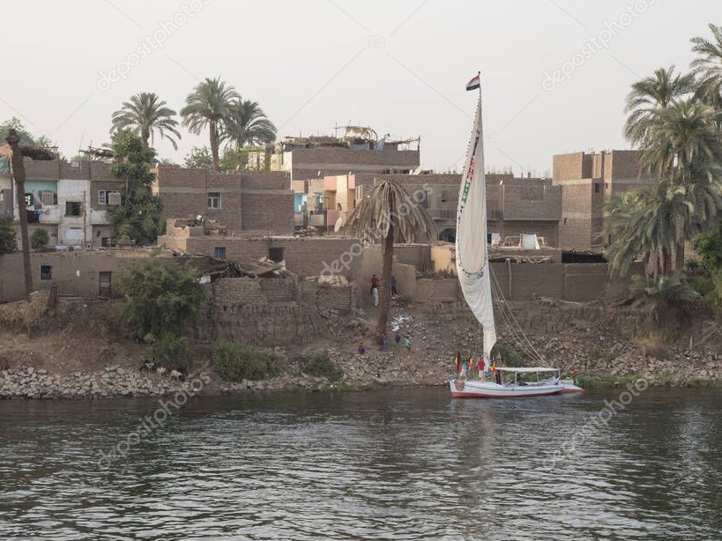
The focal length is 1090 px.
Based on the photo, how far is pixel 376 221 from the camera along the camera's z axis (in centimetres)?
5138

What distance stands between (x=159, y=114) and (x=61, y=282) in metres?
29.7

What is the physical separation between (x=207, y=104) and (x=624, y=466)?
51.5 meters

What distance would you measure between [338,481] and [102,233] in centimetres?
3500

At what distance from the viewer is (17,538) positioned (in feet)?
89.9

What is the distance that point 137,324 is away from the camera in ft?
159

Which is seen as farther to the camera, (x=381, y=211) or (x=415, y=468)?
(x=381, y=211)

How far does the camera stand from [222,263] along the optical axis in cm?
5267

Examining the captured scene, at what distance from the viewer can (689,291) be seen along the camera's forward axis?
183 ft

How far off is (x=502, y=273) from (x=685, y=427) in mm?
16499

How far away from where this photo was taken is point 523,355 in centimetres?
5379

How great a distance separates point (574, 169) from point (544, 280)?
882 inches

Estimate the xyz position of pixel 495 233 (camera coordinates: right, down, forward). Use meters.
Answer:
(8.80, -2.44, 71.75)

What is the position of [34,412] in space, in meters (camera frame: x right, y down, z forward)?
(-12.73, 5.56, 42.32)

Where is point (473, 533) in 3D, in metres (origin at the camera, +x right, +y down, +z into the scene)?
(2.95, 6.88, 28.65)

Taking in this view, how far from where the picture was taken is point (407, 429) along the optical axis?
40.7 m

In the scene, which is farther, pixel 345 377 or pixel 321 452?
pixel 345 377

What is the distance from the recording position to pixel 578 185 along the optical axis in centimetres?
7622

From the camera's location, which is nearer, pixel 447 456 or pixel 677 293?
pixel 447 456

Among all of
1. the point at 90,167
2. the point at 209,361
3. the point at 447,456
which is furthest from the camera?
the point at 90,167

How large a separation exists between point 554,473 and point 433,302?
21.6m

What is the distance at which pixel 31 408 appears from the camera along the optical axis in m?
43.3

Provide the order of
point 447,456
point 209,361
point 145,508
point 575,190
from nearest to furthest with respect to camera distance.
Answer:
point 145,508 < point 447,456 < point 209,361 < point 575,190
